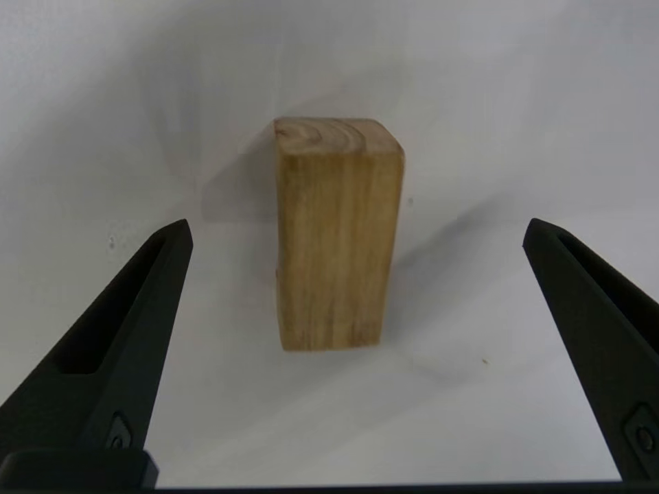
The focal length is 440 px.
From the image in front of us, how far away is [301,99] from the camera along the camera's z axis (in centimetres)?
12.3

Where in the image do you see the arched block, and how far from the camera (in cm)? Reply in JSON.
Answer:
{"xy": [335, 234], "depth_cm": 10.9}

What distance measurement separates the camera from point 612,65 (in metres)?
0.129

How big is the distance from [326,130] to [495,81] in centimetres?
5.3

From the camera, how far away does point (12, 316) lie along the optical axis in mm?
146

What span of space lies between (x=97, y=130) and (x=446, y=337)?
141 mm

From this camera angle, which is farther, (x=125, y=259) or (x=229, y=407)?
(x=229, y=407)

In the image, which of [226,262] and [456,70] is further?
[226,262]

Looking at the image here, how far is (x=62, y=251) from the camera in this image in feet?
0.446

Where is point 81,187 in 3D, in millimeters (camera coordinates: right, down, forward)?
(-71, -17, 127)

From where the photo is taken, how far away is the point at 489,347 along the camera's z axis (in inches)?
7.23

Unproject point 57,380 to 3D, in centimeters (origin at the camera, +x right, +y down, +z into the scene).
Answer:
(-4.5, 2.2, 7.2)

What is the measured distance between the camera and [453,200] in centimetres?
14.5

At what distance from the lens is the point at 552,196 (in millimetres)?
150

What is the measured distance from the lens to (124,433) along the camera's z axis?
3.05 inches

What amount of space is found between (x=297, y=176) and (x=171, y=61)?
0.048 metres

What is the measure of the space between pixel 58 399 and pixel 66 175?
78 millimetres

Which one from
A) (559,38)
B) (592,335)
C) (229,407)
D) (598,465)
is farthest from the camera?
(598,465)
